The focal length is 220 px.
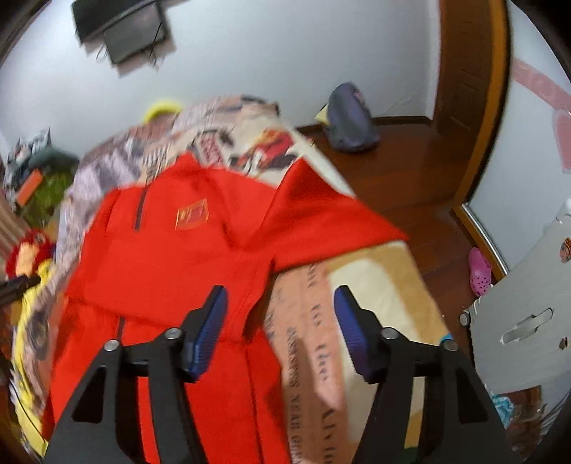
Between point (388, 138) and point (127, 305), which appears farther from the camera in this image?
point (388, 138)

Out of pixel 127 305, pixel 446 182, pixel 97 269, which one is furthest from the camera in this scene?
pixel 446 182

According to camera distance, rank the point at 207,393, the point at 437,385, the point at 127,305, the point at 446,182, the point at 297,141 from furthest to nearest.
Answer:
the point at 446,182
the point at 297,141
the point at 127,305
the point at 207,393
the point at 437,385

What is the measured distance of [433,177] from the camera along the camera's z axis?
1.05 metres

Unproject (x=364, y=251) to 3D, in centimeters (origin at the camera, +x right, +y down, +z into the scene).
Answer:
(10.5, 1.9, 25.2)

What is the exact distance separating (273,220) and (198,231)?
0.12 m

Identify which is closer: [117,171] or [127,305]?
[127,305]

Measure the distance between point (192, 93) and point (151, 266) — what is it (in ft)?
4.30

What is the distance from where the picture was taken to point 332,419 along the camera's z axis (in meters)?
0.14

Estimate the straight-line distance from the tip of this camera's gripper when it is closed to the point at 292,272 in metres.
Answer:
0.13

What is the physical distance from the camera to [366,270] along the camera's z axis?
23.3cm

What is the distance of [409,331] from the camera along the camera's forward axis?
0.19 m

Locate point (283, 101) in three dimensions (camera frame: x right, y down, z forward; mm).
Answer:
(38, -905, 1283)

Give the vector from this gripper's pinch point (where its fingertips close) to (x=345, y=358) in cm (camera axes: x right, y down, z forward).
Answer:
(6.4, 8.1, 5.2)

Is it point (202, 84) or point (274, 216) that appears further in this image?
point (202, 84)

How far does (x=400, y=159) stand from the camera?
1.18 m

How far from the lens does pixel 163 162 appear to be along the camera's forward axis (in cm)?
51.1

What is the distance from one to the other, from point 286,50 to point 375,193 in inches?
40.43

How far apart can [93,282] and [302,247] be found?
36.7 cm

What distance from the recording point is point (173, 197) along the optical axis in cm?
36.5

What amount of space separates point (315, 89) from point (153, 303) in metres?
1.52

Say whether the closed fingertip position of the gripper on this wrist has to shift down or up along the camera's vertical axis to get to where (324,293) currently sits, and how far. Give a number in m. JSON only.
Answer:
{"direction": "down", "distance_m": 0.026}

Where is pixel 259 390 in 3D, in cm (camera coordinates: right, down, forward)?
(-1.7, 14.5, 16.9)

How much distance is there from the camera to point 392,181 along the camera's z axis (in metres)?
1.06

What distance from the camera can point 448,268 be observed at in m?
0.70

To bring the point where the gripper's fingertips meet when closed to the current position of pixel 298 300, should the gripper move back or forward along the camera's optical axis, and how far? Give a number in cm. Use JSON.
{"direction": "forward", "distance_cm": 10.6}

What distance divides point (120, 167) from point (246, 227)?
0.54 metres
